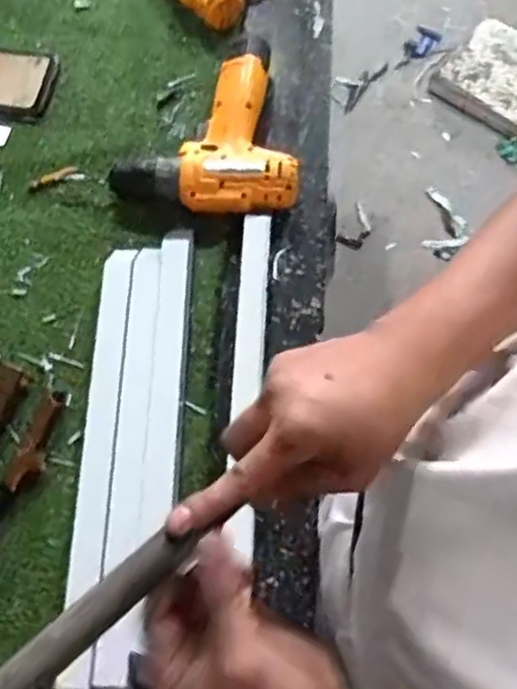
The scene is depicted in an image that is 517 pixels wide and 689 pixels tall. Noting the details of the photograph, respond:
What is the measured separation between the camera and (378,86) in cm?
169.1

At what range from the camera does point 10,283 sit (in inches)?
23.24

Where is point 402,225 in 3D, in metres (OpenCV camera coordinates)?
(0.375, -0.312, 1.574)

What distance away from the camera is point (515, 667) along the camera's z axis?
9.86 inches

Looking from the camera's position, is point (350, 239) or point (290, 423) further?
point (350, 239)

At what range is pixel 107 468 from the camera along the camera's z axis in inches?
20.14

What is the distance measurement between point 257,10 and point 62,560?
2.017 ft

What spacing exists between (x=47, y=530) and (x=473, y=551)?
1.233 feet

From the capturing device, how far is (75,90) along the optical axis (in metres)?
0.649

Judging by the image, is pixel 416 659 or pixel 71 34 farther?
pixel 71 34

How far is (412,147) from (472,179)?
17.9 cm

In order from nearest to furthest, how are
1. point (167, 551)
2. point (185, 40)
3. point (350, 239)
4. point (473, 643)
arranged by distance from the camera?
1. point (473, 643)
2. point (167, 551)
3. point (185, 40)
4. point (350, 239)

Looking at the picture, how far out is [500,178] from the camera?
1601mm

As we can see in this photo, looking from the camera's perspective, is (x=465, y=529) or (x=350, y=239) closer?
(x=465, y=529)

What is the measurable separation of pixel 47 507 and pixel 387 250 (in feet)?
3.934

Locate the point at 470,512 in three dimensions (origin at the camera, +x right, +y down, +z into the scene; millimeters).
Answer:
(97, 76, 287)

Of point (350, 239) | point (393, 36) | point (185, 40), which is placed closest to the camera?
point (185, 40)

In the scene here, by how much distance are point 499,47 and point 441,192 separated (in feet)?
1.450

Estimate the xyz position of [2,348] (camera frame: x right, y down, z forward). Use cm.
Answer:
(-24.4, 0.3, 57.4)

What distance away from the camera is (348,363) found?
1.068 ft

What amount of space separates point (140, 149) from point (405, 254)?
1.048 metres

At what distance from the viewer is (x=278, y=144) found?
0.643 meters

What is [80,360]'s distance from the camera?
574mm
